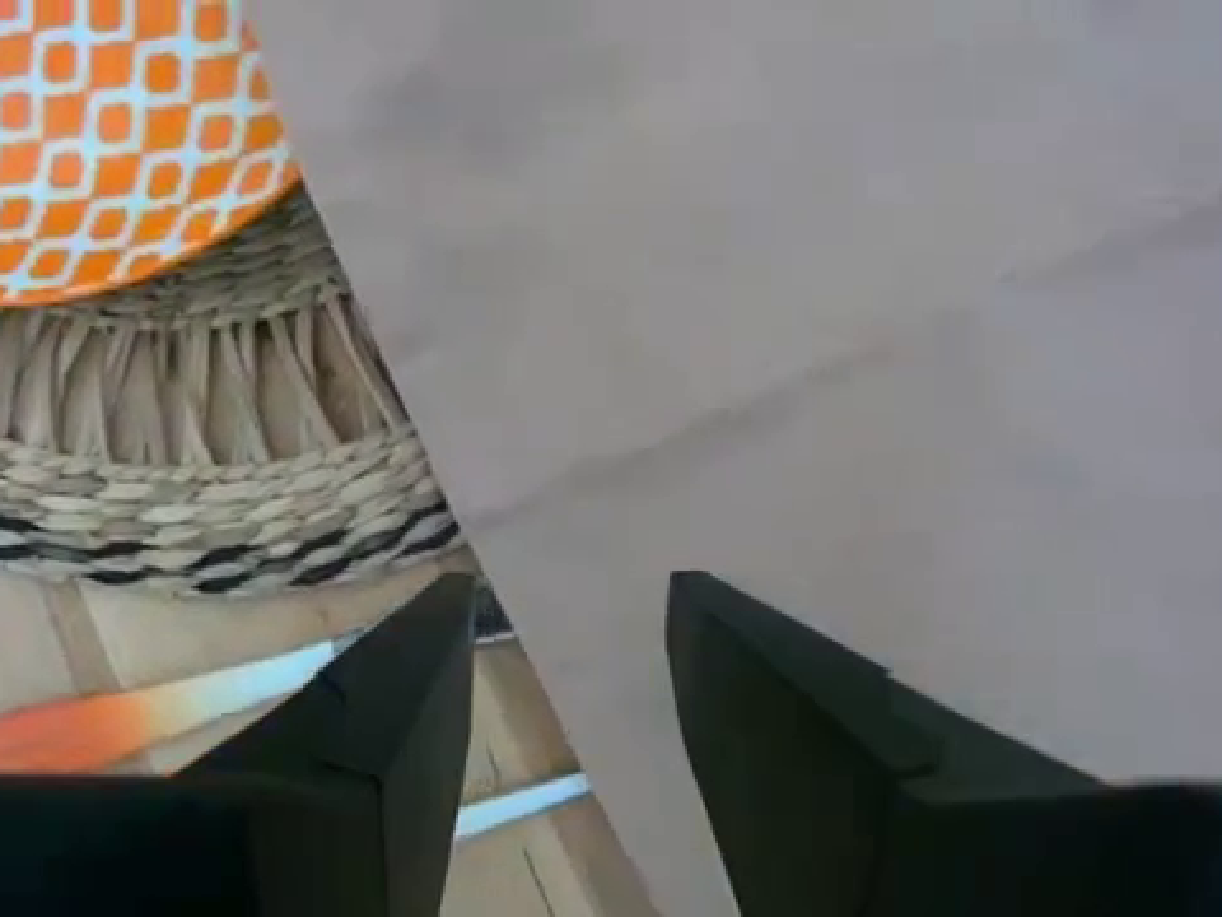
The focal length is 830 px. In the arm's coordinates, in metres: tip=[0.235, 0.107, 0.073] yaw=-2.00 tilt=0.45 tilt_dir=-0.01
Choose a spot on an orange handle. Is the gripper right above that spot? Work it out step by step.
Orange handle: pixel (143, 714)
Where the gripper would land: (606, 560)
Offset right in the image ≈ -0.114 m
Offset up in the image ≈ -0.040 m
Image right, in the arm's axes = (cos(yaw), sin(yaw)) = (cos(-2.00), sin(-2.00)) = (-0.416, -0.909)
Image up, in the arm's axes = (-sin(yaw), cos(yaw)) = (0.909, -0.416)
Move = offset right × image right + offset up × image up = -0.114 × (-0.416, -0.909) + (-0.040) × (0.909, -0.416) = (0.011, 0.120) m
Target = tip + move = (0.235, 0.107) + (0.011, 0.120) = (0.246, 0.227) m
Length of the move = √(0.011² + 0.120²) = 0.121 m
Lined up (within 0.02 m)? 0.121 ≥ 0.02, so no
